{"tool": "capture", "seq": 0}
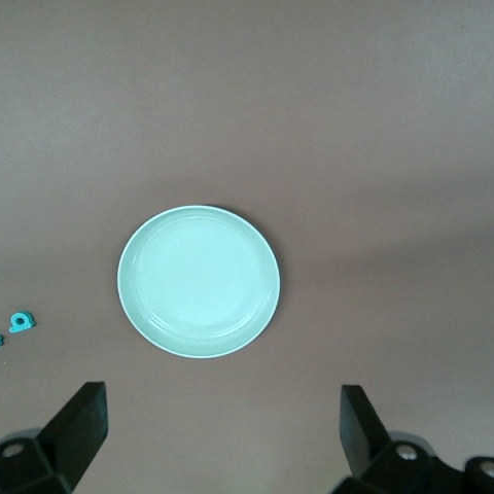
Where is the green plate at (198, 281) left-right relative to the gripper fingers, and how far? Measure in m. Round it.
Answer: 0.06 m to the left
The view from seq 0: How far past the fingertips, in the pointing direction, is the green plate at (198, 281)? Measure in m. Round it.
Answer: 0.35 m
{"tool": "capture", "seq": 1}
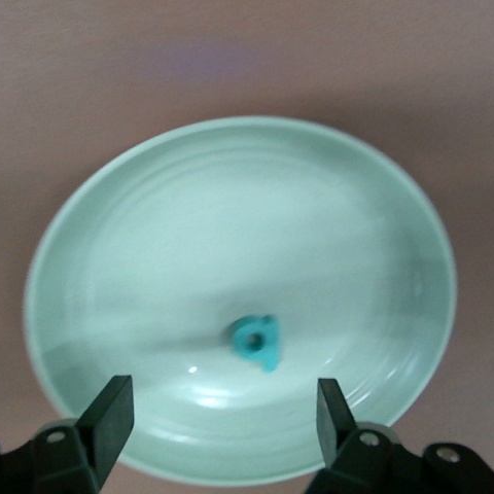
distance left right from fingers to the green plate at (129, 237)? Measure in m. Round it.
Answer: 0.05 m to the left
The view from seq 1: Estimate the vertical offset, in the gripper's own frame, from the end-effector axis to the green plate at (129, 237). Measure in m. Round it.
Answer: 0.06 m up
